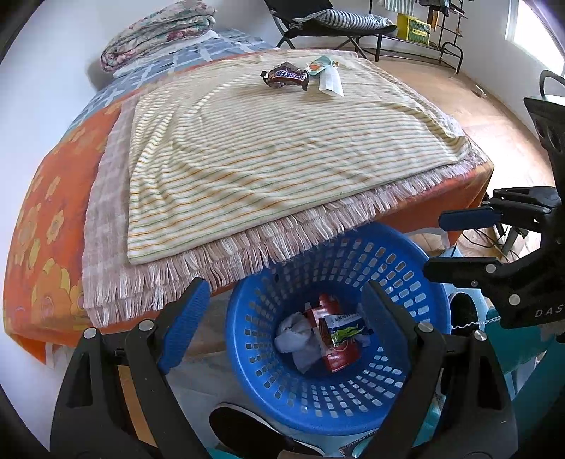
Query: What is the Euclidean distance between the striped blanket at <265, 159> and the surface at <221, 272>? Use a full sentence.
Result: The segment joining the striped blanket at <265, 159> and the surface at <221, 272> has a length of 129 millimeters.
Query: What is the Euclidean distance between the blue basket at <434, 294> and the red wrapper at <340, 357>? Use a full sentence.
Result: The segment joining the blue basket at <434, 294> and the red wrapper at <340, 357> has a length of 228 millimeters.
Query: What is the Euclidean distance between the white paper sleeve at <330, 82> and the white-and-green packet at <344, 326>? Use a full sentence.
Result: The segment joining the white paper sleeve at <330, 82> and the white-and-green packet at <344, 326> has a length of 440 millimeters.
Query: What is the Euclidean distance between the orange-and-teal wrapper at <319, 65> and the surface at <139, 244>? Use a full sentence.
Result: The segment joining the orange-and-teal wrapper at <319, 65> and the surface at <139, 244> has a length of 437 millimeters.
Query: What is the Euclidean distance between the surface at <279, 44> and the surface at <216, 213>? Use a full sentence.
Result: The segment joining the surface at <279, 44> and the surface at <216, 213> has a length of 1457 millimeters.
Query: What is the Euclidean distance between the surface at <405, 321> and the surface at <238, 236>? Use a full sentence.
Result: The segment joining the surface at <405, 321> and the surface at <238, 236> has a length of 148 millimeters.
